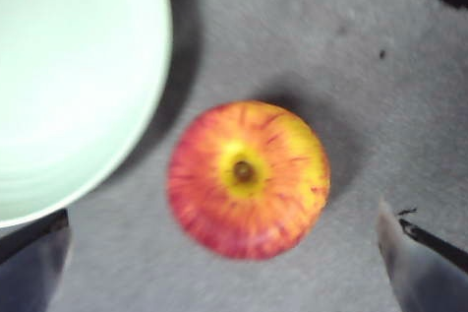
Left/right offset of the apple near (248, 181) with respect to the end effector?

Right: 0.8 cm.

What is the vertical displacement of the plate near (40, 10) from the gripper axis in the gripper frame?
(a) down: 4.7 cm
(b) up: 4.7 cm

b

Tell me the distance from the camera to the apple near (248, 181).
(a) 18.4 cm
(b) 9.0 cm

a

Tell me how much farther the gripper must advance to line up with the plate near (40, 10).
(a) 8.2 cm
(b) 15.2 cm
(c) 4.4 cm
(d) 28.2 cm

b

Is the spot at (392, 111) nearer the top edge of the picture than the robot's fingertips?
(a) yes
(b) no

a

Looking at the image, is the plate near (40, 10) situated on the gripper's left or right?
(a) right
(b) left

b

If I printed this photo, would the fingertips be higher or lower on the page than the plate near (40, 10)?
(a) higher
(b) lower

b

